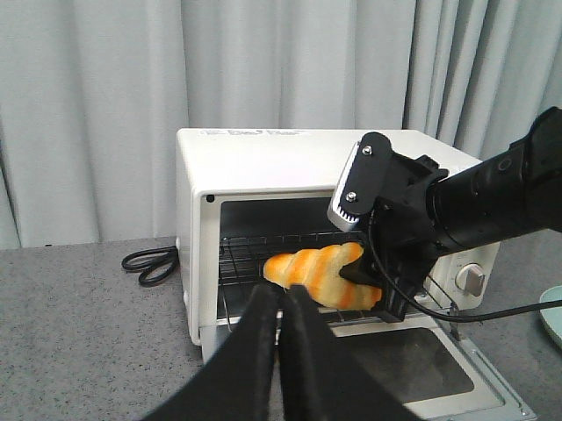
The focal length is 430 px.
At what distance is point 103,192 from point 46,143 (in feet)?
0.342

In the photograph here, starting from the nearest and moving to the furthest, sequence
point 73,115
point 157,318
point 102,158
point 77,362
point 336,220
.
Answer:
point 336,220
point 77,362
point 157,318
point 73,115
point 102,158

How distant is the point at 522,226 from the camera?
0.889 feet

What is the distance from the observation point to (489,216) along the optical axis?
28.2cm

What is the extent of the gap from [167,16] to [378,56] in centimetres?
33.7

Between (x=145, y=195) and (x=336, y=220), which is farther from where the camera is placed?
(x=145, y=195)

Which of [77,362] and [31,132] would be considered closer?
[77,362]

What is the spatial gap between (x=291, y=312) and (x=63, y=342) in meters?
0.463

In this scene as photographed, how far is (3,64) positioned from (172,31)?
20.9cm

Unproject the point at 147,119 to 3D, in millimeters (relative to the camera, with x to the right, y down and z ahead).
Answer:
(-192, -103, 621)

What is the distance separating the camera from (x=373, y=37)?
69.1 centimetres

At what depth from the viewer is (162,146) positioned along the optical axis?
630 mm

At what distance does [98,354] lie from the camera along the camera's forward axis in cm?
45.5

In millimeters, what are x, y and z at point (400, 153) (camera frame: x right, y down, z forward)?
(147, -47, 532)

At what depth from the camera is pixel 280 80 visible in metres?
0.688

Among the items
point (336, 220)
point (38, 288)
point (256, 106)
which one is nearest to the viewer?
point (336, 220)

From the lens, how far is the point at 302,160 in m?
0.471

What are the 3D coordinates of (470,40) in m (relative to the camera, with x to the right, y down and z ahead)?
(0.319, -0.254, 0.735)

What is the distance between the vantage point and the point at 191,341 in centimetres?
48.3

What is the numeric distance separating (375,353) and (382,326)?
3.5 centimetres

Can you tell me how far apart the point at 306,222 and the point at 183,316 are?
224mm

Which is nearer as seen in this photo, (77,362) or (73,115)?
(77,362)

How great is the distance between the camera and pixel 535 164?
249 mm
